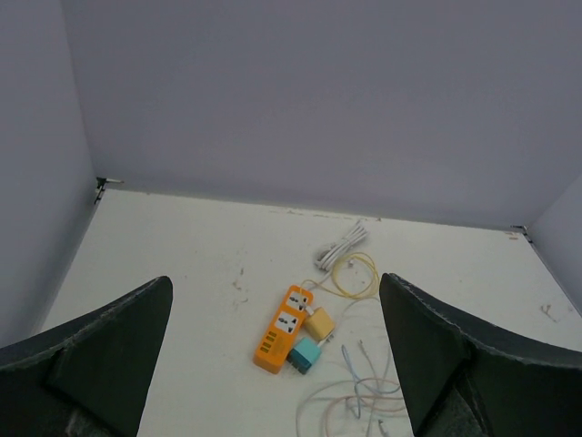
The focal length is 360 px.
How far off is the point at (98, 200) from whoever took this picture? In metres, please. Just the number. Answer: 0.763
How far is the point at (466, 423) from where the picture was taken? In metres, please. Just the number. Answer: 0.078
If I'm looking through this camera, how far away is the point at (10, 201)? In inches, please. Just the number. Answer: 19.7
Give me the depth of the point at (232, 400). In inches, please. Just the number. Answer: 21.0
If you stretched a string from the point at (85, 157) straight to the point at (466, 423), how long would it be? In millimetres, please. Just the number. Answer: 840
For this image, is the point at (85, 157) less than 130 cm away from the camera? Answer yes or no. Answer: yes
